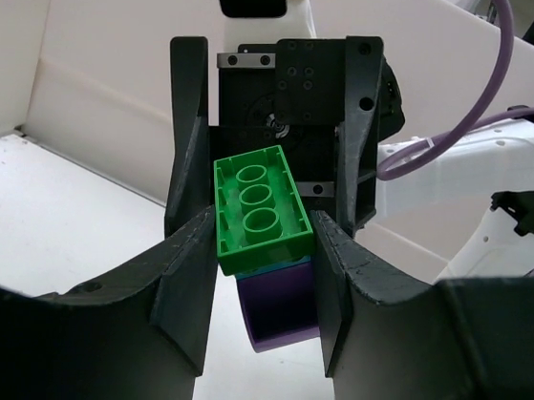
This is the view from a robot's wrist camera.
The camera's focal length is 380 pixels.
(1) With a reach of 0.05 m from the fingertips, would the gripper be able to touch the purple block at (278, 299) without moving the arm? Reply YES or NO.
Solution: YES
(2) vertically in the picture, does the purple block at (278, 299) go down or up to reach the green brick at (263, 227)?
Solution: up
